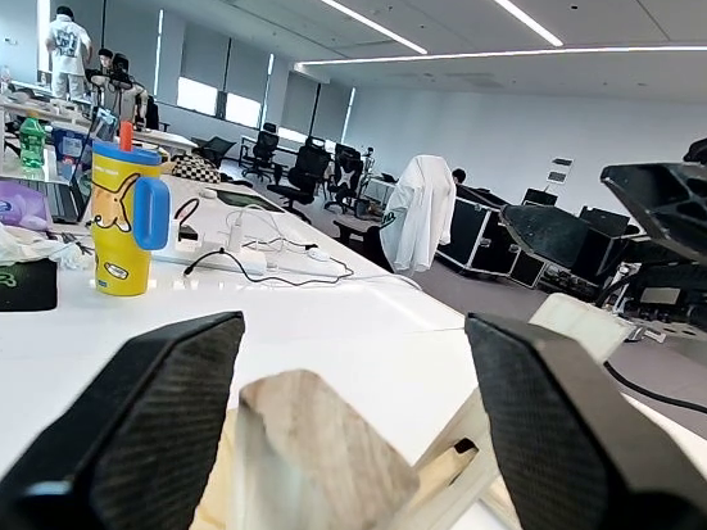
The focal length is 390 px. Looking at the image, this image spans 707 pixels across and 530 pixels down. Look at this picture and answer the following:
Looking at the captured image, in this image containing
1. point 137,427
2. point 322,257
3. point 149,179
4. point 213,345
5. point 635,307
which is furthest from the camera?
point 322,257

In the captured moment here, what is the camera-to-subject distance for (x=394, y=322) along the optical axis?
751 mm

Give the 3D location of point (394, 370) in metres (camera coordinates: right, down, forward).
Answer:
(0.061, 0.157, 0.567)

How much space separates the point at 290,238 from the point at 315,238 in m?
0.11

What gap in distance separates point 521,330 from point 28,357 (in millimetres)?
503

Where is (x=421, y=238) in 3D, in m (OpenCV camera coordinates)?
(0.377, -0.145, 2.169)

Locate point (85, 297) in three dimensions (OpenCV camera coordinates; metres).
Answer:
(-0.384, 0.047, 0.552)

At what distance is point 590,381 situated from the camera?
0.197 feet

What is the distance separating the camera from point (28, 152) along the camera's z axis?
45.94 inches

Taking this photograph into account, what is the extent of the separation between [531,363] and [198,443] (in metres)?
0.06

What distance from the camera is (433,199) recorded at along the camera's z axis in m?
2.17

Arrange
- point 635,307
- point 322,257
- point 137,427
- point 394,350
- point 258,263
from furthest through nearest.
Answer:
point 322,257
point 258,263
point 394,350
point 635,307
point 137,427

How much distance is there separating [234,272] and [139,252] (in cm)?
23.2

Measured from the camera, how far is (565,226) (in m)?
0.22

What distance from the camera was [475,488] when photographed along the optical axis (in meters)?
0.16

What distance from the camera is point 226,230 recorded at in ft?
3.56

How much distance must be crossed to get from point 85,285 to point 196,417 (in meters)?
0.64

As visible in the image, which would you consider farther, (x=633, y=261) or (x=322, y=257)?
(x=322, y=257)

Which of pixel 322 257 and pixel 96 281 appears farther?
pixel 322 257

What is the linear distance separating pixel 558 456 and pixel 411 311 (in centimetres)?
79.2

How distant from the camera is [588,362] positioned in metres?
0.06

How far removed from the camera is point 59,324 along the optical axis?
0.47 meters

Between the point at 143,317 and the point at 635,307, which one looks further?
the point at 143,317
